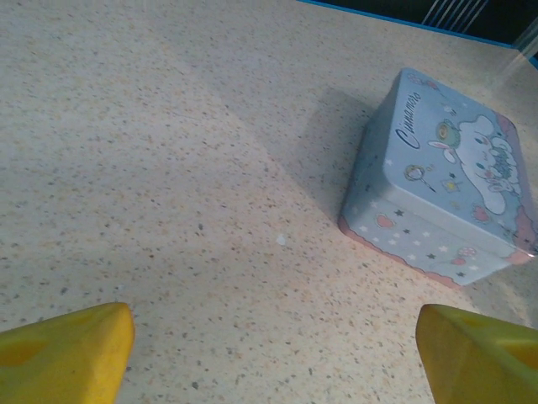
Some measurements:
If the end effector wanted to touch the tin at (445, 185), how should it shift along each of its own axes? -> In the end effector's own frame, reaching the tin at (445, 185) takes a move of 0.125 meters to the right, 0.025 meters down and 0.152 meters forward.
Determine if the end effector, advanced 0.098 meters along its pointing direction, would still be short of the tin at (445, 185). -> yes
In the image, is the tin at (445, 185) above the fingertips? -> Yes.
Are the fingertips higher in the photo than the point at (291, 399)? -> Yes.
